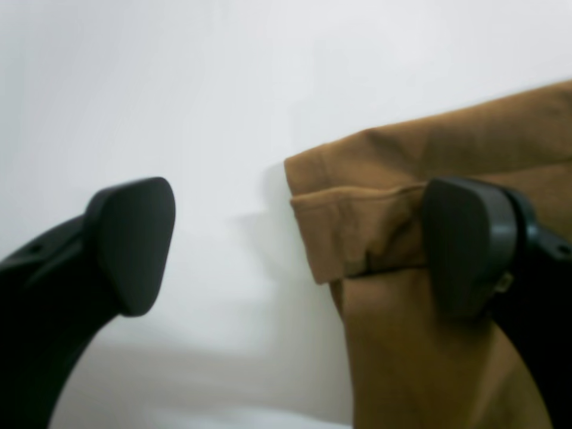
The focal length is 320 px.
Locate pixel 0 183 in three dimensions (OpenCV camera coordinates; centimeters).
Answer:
(-22.0, -2.4, 26.4)

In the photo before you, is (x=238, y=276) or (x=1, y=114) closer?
(x=238, y=276)

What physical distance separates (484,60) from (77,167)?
23.7 cm

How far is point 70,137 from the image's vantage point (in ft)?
0.728

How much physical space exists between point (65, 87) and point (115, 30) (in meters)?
0.056

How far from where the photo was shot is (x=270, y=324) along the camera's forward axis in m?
0.163

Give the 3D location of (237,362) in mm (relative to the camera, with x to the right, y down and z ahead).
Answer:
(-26, 79, 174)

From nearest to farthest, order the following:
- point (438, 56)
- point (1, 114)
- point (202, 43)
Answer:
point (438, 56) < point (202, 43) < point (1, 114)

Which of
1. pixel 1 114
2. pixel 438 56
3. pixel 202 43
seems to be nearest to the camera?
pixel 438 56

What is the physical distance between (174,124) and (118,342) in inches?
5.68

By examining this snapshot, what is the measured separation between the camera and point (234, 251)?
16.9 centimetres

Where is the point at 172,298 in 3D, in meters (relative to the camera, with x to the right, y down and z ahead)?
(-0.065, 0.048, 0.190)

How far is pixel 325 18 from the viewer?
0.142 m

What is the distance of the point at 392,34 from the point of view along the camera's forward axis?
0.423 feet

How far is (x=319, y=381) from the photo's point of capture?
0.502 feet

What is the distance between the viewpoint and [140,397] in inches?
8.27

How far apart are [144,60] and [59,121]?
0.084 m

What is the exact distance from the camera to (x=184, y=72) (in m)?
0.176

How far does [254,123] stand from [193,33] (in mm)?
60

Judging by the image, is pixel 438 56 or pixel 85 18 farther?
pixel 85 18

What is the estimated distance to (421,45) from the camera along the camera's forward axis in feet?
0.409

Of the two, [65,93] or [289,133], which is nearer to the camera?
[289,133]

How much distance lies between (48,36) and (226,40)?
5.60 inches
